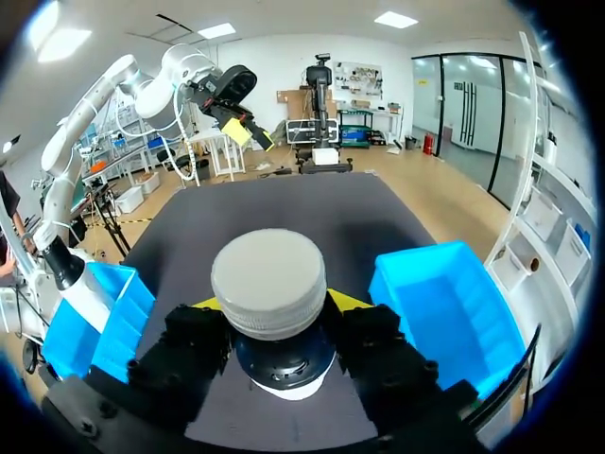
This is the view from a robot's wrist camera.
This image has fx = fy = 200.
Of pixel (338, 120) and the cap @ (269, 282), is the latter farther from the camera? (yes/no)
no
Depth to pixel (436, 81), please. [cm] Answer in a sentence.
Seen from the camera, pixel (436, 81) lies at a depth of 256.6 centimetres.
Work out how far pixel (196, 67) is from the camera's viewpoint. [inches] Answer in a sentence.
From the viewpoint of this photo, pixel (196, 67) is 10.9 inches away.
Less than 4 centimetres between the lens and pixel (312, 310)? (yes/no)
no
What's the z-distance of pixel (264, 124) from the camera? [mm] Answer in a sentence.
The distance from the camera to pixel (264, 124) is 3931 millimetres.
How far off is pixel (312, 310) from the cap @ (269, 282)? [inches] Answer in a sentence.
The Euclidean distance from the cap @ (269, 282) to pixel (312, 310) measures 0.7 inches.
